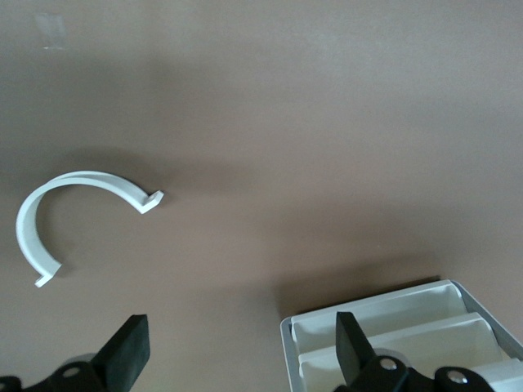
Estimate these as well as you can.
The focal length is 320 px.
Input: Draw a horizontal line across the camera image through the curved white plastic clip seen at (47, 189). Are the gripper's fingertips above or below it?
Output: below
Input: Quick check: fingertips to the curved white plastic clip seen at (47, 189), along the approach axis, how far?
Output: 19.3 centimeters
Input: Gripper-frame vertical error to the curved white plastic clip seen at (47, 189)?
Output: up 5.6 centimeters
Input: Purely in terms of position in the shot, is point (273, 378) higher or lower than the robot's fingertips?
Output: lower
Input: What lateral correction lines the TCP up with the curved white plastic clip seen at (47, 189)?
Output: left 23.2 centimeters
